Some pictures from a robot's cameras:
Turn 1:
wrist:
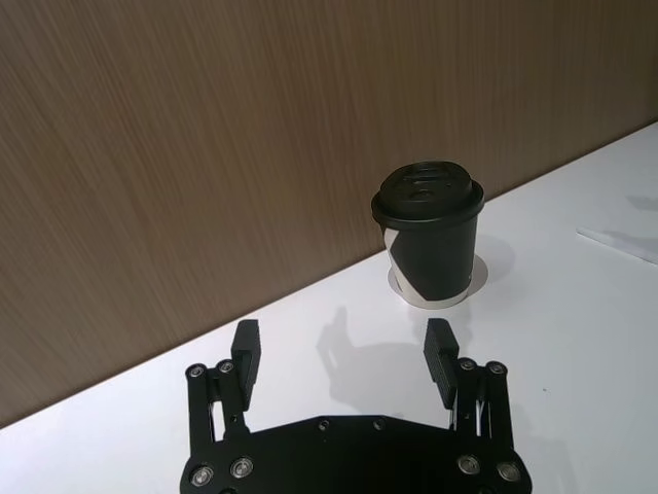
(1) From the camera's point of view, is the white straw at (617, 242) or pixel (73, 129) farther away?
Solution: the white straw at (617, 242)
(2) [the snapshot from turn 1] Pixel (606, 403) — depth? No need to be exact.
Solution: approx. 25 cm
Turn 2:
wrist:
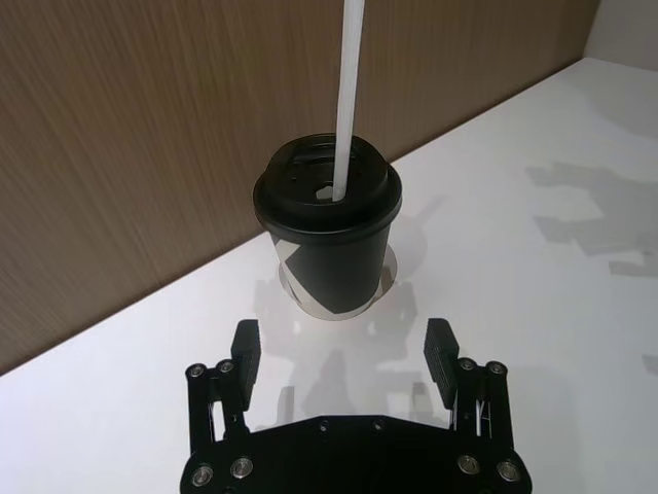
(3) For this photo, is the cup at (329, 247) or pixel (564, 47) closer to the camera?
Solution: the cup at (329, 247)
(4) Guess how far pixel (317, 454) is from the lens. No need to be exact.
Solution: approx. 12 cm
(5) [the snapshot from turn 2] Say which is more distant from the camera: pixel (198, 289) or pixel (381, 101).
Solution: pixel (381, 101)
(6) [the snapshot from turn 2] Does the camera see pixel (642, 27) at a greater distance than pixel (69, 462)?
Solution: yes
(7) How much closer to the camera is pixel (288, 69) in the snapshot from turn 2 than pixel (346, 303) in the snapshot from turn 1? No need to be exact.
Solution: 8 cm
